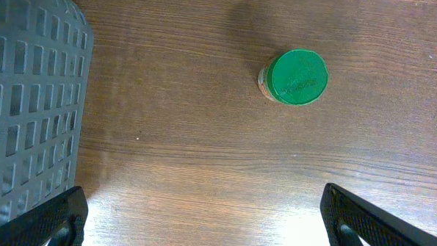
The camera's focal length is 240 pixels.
Report the distance the grey basket located at 21,92 lies ahead of the fingertips along the gripper's heading. 5.2in.
In this wrist-cam shot, is the grey basket located at 21,92 on the left or the right side of the fingers? Left.
